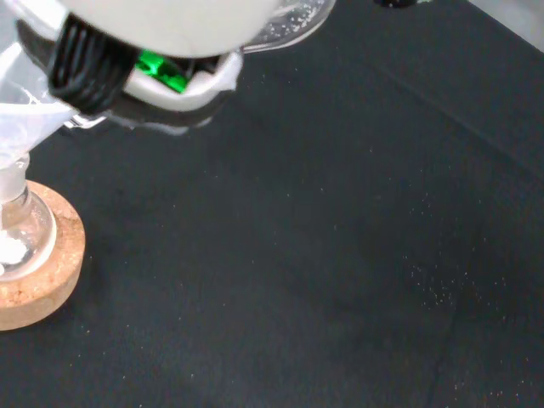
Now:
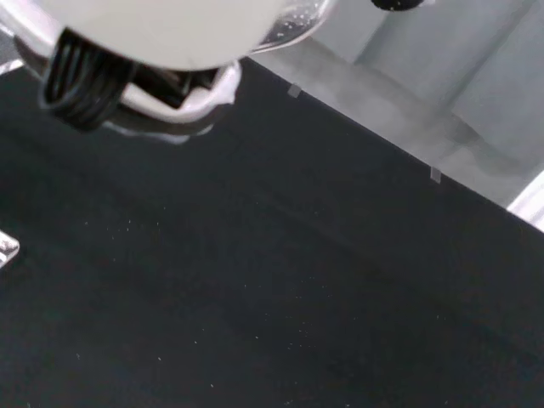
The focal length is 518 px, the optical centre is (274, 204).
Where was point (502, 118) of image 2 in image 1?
out of view
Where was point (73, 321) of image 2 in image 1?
[214, 150]
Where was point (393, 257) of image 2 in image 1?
[528, 153]
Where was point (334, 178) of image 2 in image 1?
[470, 69]
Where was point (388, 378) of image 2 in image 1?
[513, 260]
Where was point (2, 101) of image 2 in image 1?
out of view
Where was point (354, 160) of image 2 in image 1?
[493, 55]
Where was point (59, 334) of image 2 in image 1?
[203, 157]
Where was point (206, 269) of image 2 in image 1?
[335, 130]
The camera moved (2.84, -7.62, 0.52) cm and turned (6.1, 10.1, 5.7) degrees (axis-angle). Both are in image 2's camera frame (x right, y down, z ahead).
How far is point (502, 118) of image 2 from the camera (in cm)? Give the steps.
Match in image 1: out of view, so can't triangulate
Depth by eye ≈ 97.9 cm
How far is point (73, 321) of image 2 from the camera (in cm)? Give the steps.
Match in image 1: (214, 150)
Lens distortion: small
Without the rotation = (214, 150) rotated by (-6.1, -10.1, -5.7) degrees = (117, 215)
Shift in y = 215 − 321 = -106 px
Pixels from centre = 215 − 204 = 11 px
Depth = (focal length × move down − pixels from centre × move ahead) ÷ shift = (518 × (-7.62) − 11 × 0.52) ÷ (-106) = (-3947.16 − 5.72) ÷ (-106) = -3952.88 ÷ (-106) = 37.3 cm
